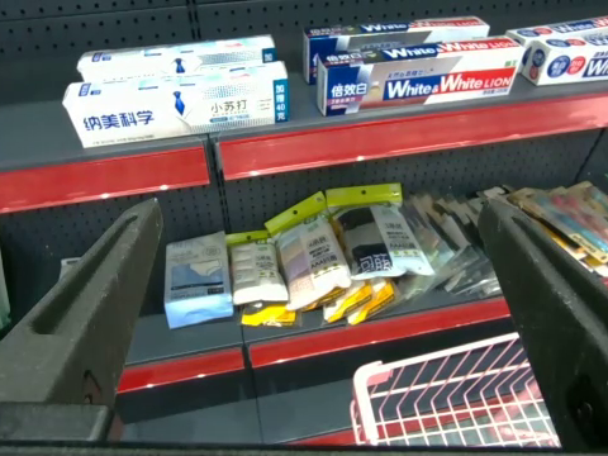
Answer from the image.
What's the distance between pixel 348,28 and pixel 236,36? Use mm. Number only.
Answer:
214
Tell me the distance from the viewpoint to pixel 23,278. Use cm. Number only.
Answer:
79.8
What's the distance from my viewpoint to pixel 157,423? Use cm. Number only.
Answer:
98.2
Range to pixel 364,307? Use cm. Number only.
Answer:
72.1
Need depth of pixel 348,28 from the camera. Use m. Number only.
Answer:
0.504
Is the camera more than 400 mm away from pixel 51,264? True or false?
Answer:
True.
